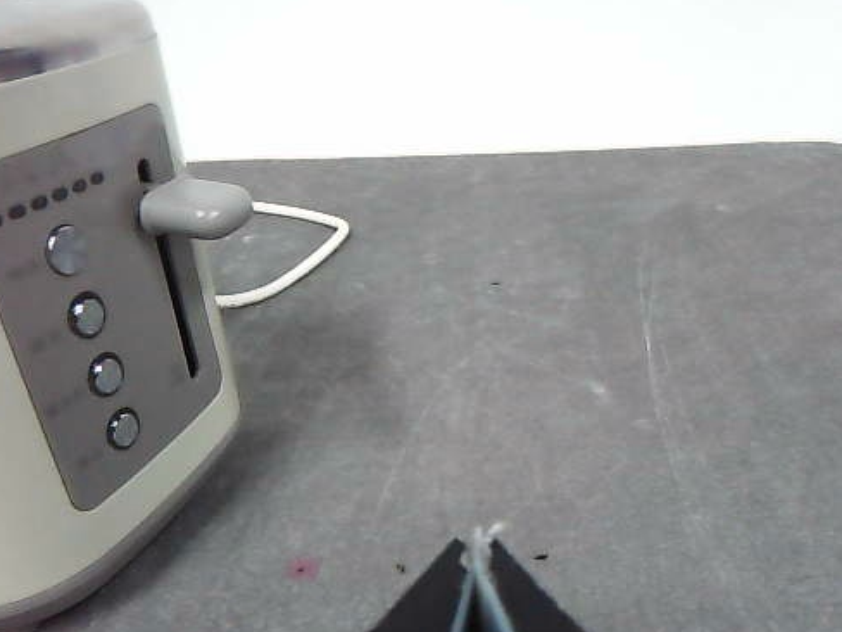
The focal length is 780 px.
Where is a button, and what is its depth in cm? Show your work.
Location: (66, 246)
Edge pixels: (66, 225), (66, 275)
Size in the image = 275 - 225 = 50 px
True size ≈ 1.4 cm
Depth = focal length × true size / size in the image = 780 × 1.4 / 50 = 21.8 cm
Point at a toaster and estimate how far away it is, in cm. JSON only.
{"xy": [81, 389], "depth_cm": 23.5}
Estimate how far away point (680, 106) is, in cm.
71.0
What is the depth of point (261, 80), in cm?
69.3
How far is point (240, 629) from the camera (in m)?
0.26
